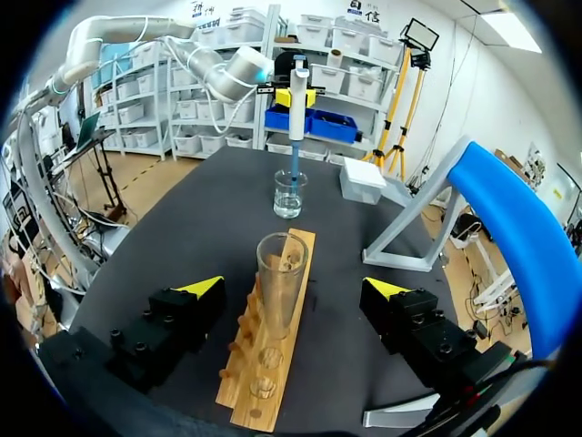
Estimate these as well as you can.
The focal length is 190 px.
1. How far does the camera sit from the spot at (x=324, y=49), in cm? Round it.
116 cm
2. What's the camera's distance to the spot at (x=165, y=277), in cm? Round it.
25 cm
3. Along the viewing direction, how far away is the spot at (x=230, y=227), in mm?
359 mm
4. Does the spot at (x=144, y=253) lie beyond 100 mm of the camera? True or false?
true
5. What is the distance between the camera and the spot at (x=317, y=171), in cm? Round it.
59 cm
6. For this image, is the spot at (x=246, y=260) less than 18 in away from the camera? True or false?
true
